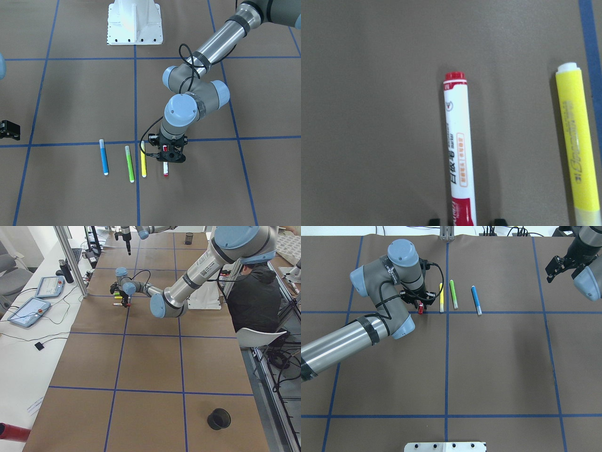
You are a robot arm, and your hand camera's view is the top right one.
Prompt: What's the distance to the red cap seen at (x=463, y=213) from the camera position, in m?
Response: 0.139 m.

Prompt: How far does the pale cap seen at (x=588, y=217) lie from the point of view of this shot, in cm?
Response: 14.5 cm.

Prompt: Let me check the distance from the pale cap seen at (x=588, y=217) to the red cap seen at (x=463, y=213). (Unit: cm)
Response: 8.4 cm.

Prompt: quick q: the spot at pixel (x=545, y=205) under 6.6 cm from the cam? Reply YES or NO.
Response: NO.

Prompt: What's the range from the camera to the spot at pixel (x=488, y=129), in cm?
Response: 15.3 cm.

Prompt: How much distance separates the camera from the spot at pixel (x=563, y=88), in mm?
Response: 148 mm.

